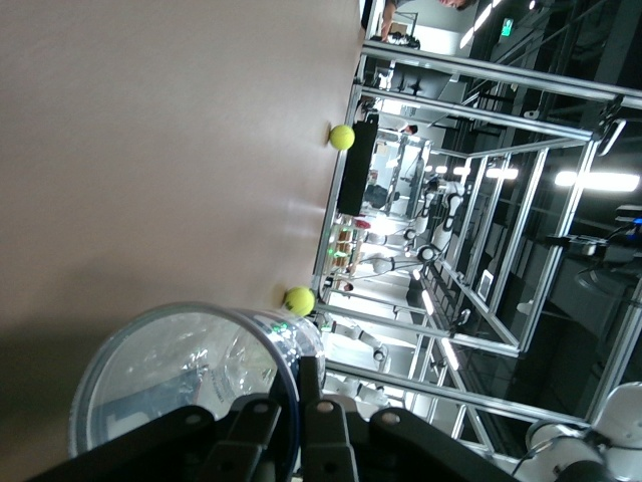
Range to the spot at column 473, row 72?
a. 209 cm
b. 341 cm
c. 127 cm
c.
Does the spot at column 274, row 172 sit beyond the 100 cm mark from the camera?
a. No
b. Yes
a.
Looking at this photo, what's the depth of the spot at column 193, row 269?
a. 30 cm
b. 167 cm
c. 54 cm
d. 95 cm
a.
Could you check which is nearer to the camera, the spot at column 107, row 70 or the spot at column 309, row 453?
a. the spot at column 309, row 453
b. the spot at column 107, row 70
a.
camera to the spot at column 86, row 106 distance pls
a. 15 cm
b. 29 cm
c. 55 cm
a.
